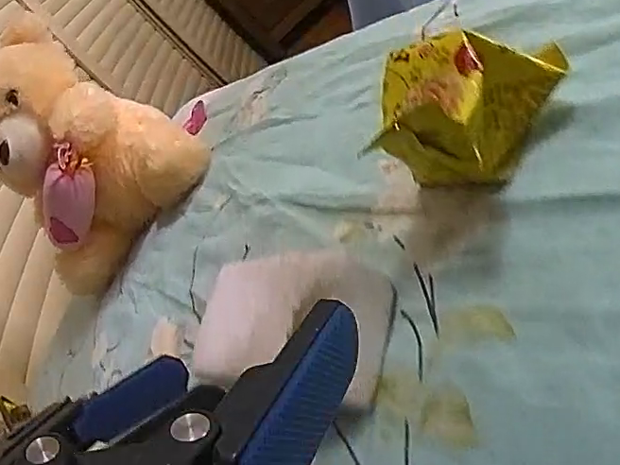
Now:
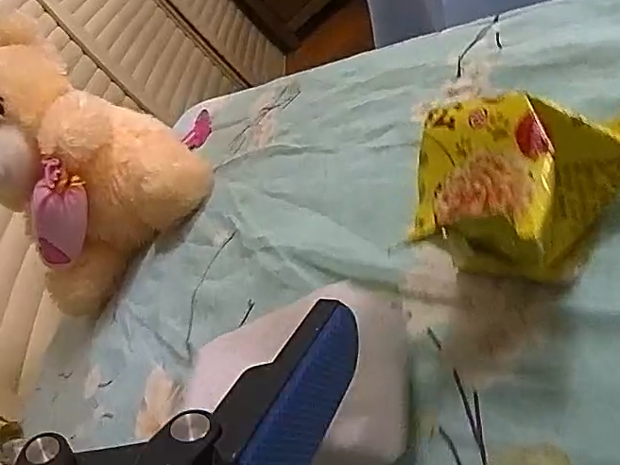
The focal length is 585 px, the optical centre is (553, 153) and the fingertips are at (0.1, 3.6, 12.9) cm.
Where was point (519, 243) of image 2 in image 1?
[454, 132]
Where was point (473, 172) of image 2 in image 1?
[423, 92]
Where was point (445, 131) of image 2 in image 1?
[402, 64]
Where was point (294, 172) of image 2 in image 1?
[283, 138]
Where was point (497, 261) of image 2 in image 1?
[442, 159]
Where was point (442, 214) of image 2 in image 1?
[397, 117]
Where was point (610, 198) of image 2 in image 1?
[533, 112]
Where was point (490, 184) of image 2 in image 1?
[433, 95]
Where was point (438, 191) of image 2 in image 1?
[397, 110]
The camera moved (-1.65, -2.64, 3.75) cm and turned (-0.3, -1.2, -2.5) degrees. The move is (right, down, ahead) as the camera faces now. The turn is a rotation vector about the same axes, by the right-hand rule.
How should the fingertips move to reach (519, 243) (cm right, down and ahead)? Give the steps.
Match in image 1: (454, 132)
Lens distortion: small
Corrected for the turn = (454, 132) rotated by (0.3, 1.2, 2.5) degrees = (468, 125)
Disparity in y = 125 - 243 = -118 px
Pixels from centre = 125 - 153 = -28 px
Depth = (focal length · move down - pixels from centre · move ahead) / disparity = (585 · (-2.64) - (-28) · 3.75) / (-118) = (-1544.4 - (-105)) / (-118) = -1439.4 / (-118) = 12.2 cm
Right of the camera = (x - centre x) · depth / focal length = (519 - 553) · 12.2 / 585 = -0.7 cm
Down from the camera = (y - centre y) · depth / focal length = (243 - 153) · 12.2 / 585 = 1.9 cm
From the fingertips = (right, down, depth) - fingertips = (-0.7, 1.9, 12.2) - (0.1, 3.6, 12.9) = (-0.8, -1.7, -0.7) cm
Would closing now pinch that exact spot? no
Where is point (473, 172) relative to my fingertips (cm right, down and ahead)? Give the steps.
Match in image 1: (423, 92)
Lens distortion: small
Corrected for the turn = (423, 92) rotated by (0.3, 1.2, 2.5) degrees = (439, 84)
Disparity in y = 84 - 172 = -88 px
Pixels from centre = 84 - 153 = -69 px
Depth = (focal length · move down - pixels from centre · move ahead) / disparity = (585 · (-2.64) - (-69) · 3.75) / (-88) = (-1544.4 - (-258.75)) / (-88) = -1285.65 / (-88) = 14.6 cm
Right of the camera = (x - centre x) · depth / focal length = (473 - 553) · 14.6 / 585 = -2.0 cm
Down from the camera = (y - centre y) · depth / focal length = (172 - 153) · 14.6 / 585 = 0.5 cm
From the fingertips = (right, down, depth) - fingertips = (-2.0, 0.5, 14.6) - (0.1, 3.6, 12.9) = (-2.1, -3.1, 1.7) cm
Would closing now pinch that exact spot? no
